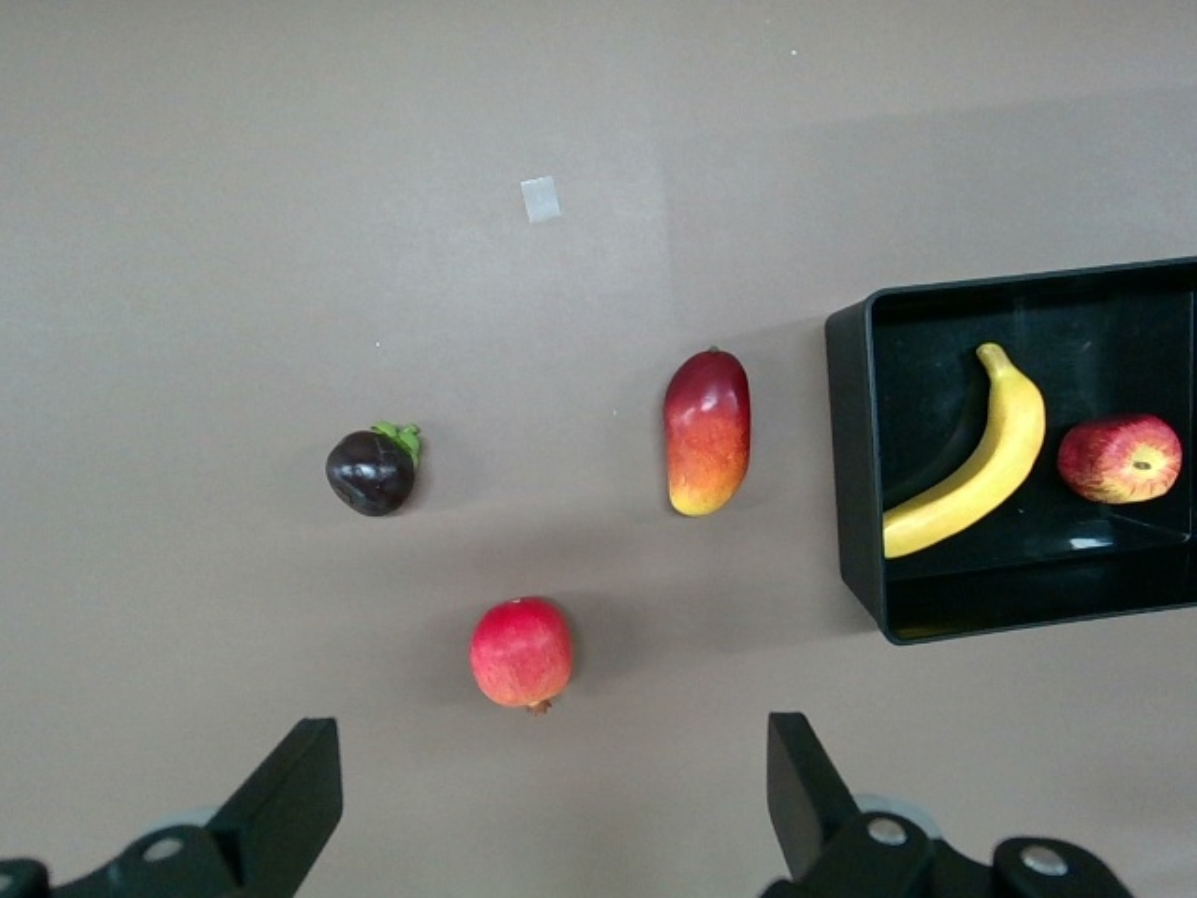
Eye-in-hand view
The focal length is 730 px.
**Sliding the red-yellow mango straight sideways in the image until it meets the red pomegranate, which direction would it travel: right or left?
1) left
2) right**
1)

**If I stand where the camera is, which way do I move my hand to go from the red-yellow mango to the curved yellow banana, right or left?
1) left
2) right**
2)

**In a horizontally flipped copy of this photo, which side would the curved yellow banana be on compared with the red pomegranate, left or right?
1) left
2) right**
1)

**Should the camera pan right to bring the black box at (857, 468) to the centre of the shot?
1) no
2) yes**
2)

